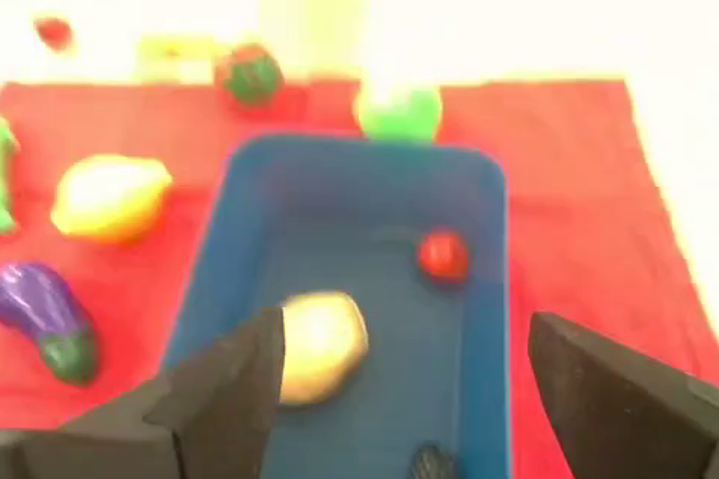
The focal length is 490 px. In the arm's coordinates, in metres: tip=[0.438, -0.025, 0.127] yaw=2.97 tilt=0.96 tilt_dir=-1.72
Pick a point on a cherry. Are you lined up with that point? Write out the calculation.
Cherry: pixel (443, 252)
Where the gripper would land if lowered straight down: (386, 473)
Gap right in the picture ≈ 0.032 m
Gap up in the picture ≈ 0.101 m
Picture right, in the arm's axes = (cos(yaw), sin(yaw)) = (cos(2.97), sin(2.97)) = (-0.985, 0.171)
Picture up, in the arm's axes = (-sin(yaw), cos(yaw)) = (-0.171, -0.985)
Move = gap right × picture right + gap up × picture up = 0.032 × (-0.985, 0.171) + 0.101 × (-0.171, -0.985) = (-0.049, -0.094) m
Goal = tip + move = (0.438, -0.025) + (-0.049, -0.094) = (0.389, -0.119) m
Length of the move = √((-0.049)² + (-0.094)²) = 0.106 m
Lined up (within 0.02 m)? 0.106 ≥ 0.02, so no
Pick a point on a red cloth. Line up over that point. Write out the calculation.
Red cloth: pixel (597, 267)
Where the gripper would land if lowered straight down: (386, 473)
Gap right in the picture ≈ 0.120 m
Gap up in the picture ≈ 0.105 m
Picture right, in the arm's axes = (cos(yaw), sin(yaw)) = (cos(2.97), sin(2.97)) = (-0.985, 0.171)
Picture up, in the arm's axes = (-sin(yaw), cos(yaw)) = (-0.171, -0.985)
Move = gap right × picture right + gap up × picture up = 0.120 × (-0.985, 0.171) + 0.105 × (-0.171, -0.985) = (-0.136, -0.083) m
Goal = tip + move = (0.438, -0.025) + (-0.136, -0.083) = (0.302, -0.108) m
Length of the move = √((-0.136)² + (-0.083)²) = 0.159 m
Lined up to begin with (within 0.02 m)? 0.159 ≥ 0.02, so no
